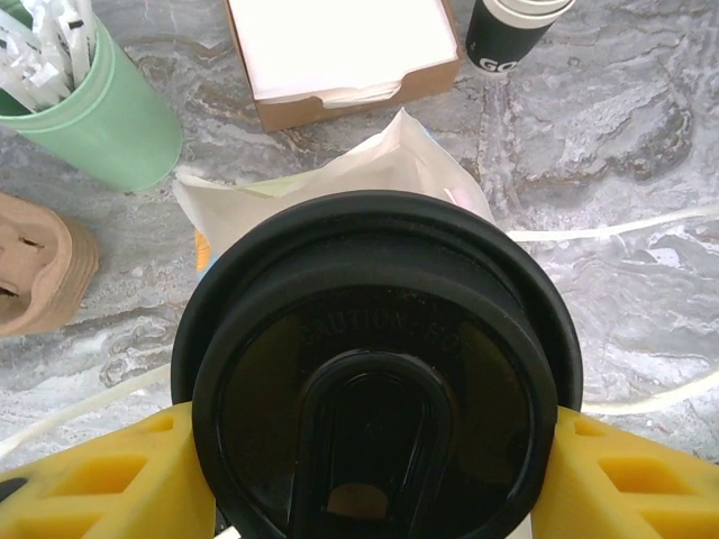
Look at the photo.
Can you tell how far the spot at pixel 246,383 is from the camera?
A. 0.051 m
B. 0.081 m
B
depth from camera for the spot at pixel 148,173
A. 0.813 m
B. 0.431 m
B
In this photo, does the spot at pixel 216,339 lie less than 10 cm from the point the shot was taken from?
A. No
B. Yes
B
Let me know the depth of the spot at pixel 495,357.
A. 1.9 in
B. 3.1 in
B
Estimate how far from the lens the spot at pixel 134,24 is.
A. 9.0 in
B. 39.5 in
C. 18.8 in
C
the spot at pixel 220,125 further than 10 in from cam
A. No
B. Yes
B
